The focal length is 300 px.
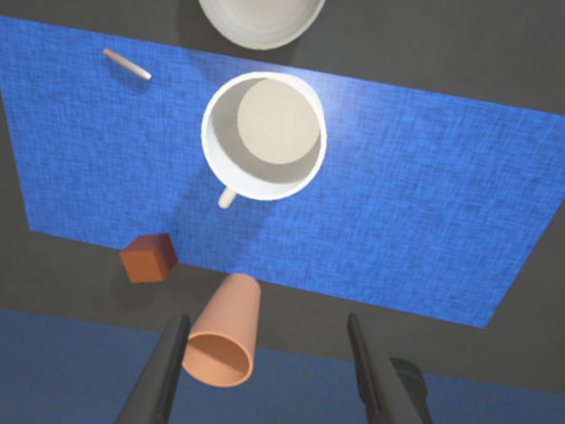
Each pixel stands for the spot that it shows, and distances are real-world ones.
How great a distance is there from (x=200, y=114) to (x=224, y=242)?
0.490 ft

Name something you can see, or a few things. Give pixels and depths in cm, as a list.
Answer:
- plug (129, 65): 28.6 cm
- cup (231, 323): 29.6 cm
- cube (149, 257): 33.7 cm
- mug (264, 135): 30.6 cm

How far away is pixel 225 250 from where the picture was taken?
1.219 feet

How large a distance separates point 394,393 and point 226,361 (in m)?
0.293

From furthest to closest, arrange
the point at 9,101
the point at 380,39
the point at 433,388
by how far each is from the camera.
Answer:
the point at 433,388 > the point at 9,101 > the point at 380,39

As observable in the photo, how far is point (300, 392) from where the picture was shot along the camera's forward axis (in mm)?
1354

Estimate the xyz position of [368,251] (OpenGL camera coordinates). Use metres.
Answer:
(0.098, -0.045, -0.351)

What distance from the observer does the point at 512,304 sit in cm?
36.0

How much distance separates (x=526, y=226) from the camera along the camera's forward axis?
0.319m

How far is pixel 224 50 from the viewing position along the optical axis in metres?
0.283

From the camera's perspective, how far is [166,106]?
308 millimetres

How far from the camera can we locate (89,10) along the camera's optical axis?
281 millimetres

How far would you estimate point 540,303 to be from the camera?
1.167 ft

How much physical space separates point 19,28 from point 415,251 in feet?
1.541

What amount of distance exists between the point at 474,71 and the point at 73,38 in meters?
0.376

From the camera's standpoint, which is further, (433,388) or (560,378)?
(433,388)

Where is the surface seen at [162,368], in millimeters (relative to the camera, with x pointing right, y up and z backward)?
(-33, -43, -83)

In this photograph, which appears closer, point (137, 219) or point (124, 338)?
point (137, 219)
